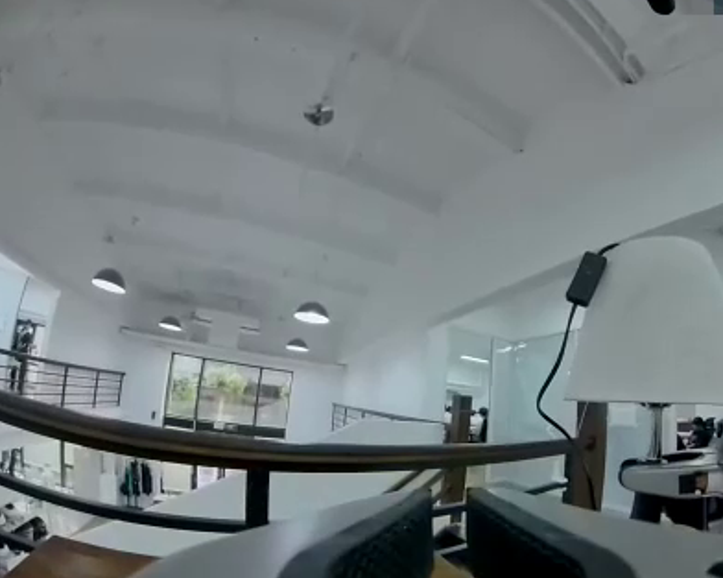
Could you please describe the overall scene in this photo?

The photo shows a bright, white-walled interior with a high ceiling, seen from an upper level behind a dark railing. Dome-shaped lights hang from the ceiling, and a large window on the far wall shows greenery outside. A white lampshade with a black cord stands on the right, and clothes hang on a rack on the lower left.

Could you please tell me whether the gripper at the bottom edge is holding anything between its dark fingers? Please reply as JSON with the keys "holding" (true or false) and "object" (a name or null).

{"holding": false, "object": null}

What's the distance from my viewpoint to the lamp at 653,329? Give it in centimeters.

15cm

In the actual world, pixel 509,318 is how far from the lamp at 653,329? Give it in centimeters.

421cm

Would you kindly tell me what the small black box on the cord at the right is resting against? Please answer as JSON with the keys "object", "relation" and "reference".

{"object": "small black box on the cord", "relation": "next to", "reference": "white lampshade"}

